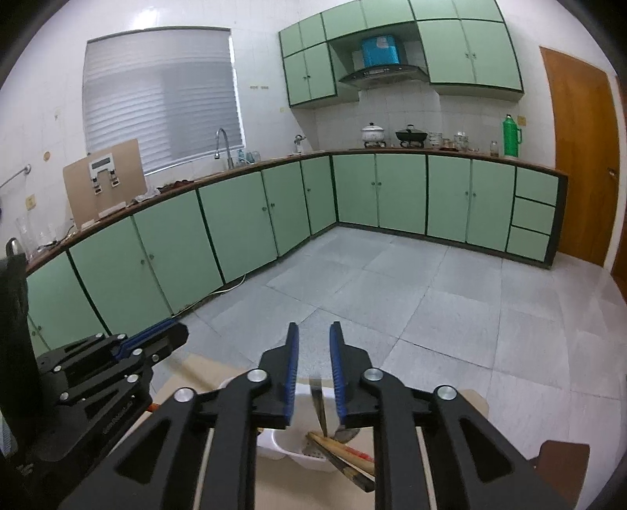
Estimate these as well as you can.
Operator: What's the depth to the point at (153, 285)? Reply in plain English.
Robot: The distance from the camera to the point at (153, 285) is 119 centimeters.
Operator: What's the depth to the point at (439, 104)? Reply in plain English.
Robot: The distance from the camera to the point at (439, 104) is 167 centimeters.
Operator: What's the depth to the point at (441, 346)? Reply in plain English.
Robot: The distance from the camera to the point at (441, 346) is 96 centimeters.
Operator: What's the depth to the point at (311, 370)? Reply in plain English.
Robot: The distance from the camera to the point at (311, 370) is 97 centimeters.
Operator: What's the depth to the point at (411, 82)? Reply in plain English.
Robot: The distance from the camera to the point at (411, 82) is 170 centimeters.
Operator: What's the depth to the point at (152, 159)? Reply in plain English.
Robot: The distance from the camera to the point at (152, 159) is 141 centimeters.
